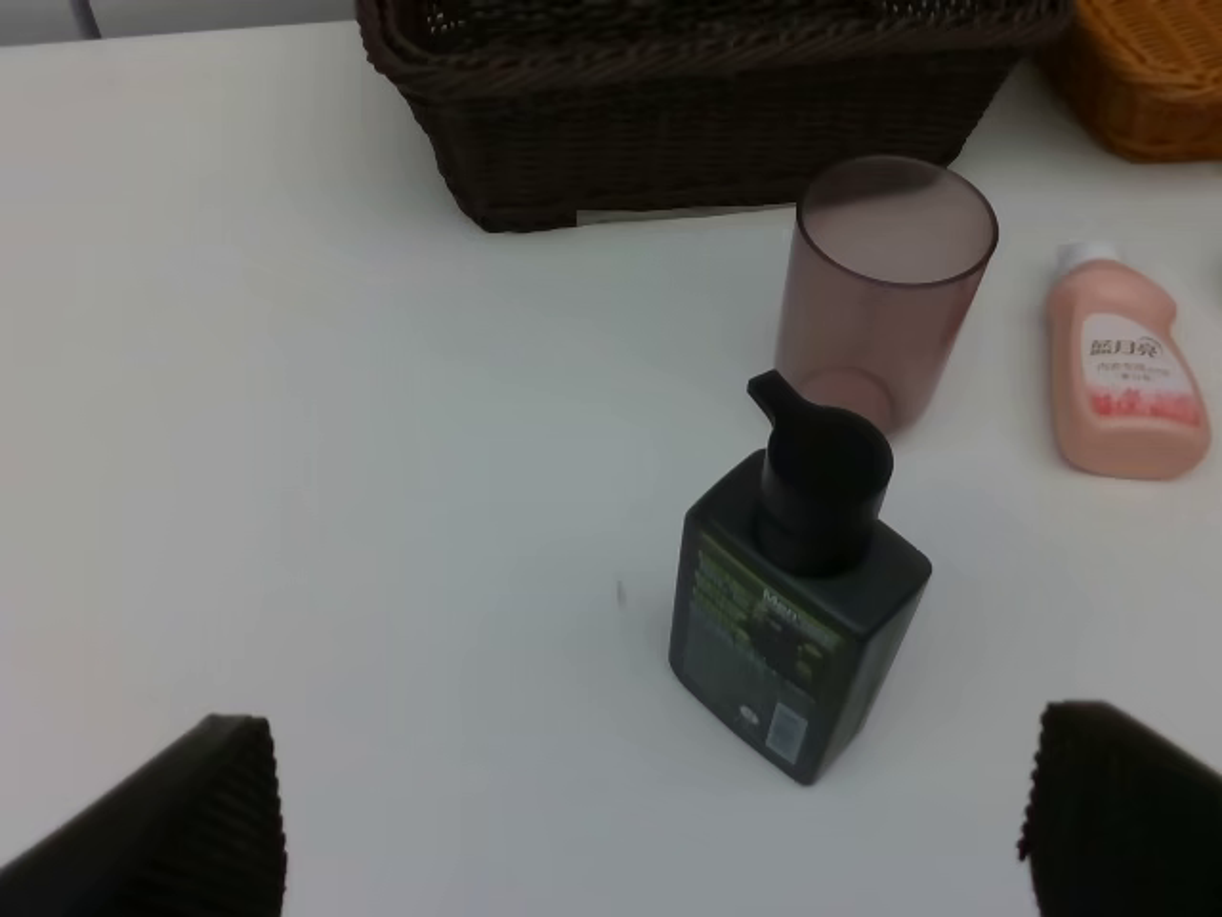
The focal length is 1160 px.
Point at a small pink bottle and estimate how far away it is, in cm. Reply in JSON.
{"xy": [1127, 367], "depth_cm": 47.0}
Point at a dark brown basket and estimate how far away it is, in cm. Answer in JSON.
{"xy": [707, 115], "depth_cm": 51.4}
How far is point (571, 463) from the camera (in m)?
0.485
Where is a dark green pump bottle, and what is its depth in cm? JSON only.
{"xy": [799, 597], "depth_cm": 31.7}
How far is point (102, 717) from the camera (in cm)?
40.9
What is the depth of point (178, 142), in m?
0.610
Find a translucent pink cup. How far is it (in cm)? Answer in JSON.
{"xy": [888, 287], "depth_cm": 40.7}
